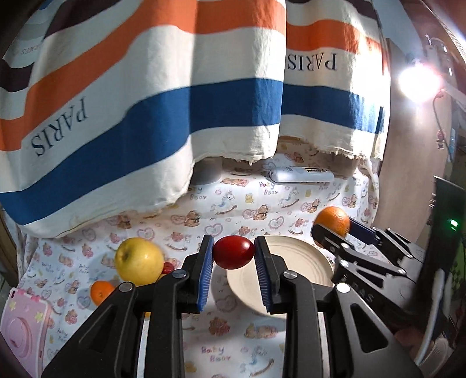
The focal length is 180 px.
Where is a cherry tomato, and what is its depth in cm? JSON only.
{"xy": [233, 251], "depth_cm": 10.2}
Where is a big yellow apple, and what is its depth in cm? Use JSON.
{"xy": [138, 259], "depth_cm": 22.6}
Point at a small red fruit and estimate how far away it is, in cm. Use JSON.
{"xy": [169, 267], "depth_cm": 28.5}
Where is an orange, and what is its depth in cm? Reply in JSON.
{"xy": [331, 217], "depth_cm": 17.0}
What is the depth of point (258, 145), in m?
0.225
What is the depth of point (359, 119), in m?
0.230
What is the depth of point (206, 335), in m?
0.193
